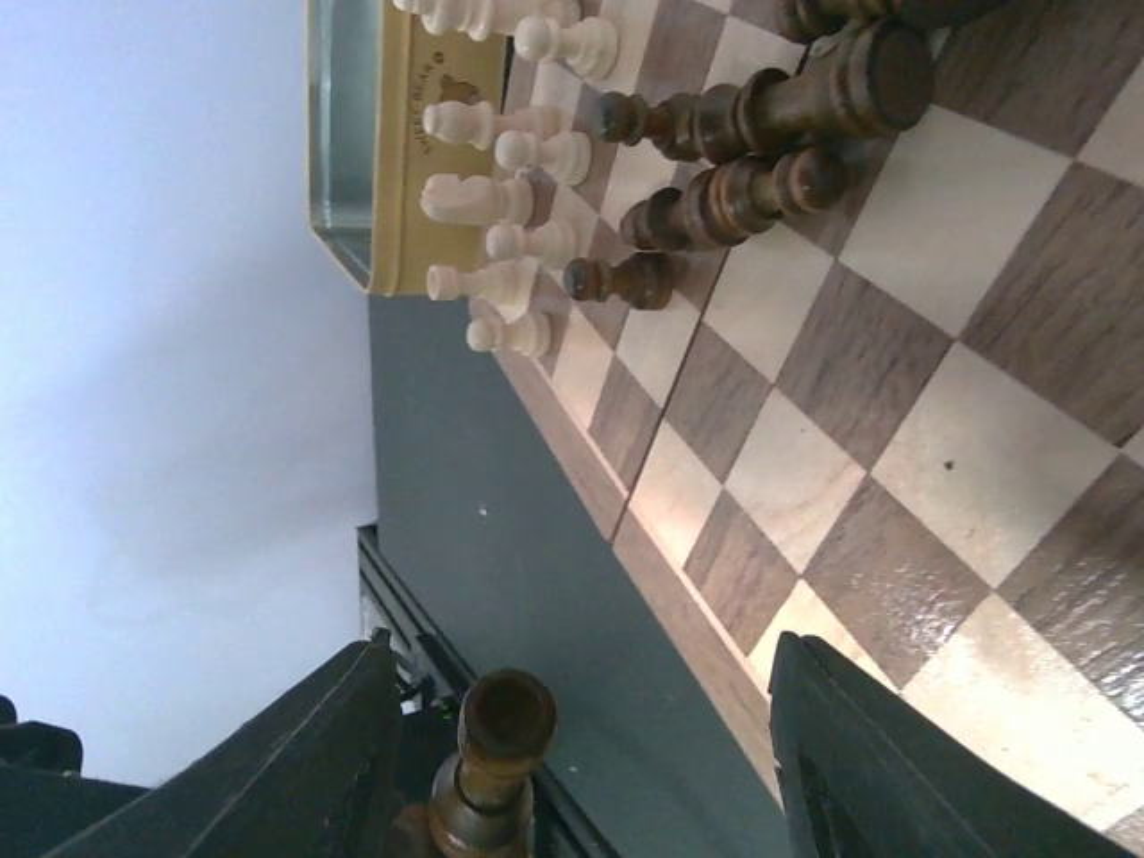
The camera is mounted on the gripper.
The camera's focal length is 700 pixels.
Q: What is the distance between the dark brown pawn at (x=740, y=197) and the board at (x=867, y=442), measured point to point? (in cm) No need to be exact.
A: 5cm
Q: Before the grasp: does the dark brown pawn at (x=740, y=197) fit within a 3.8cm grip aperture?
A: yes
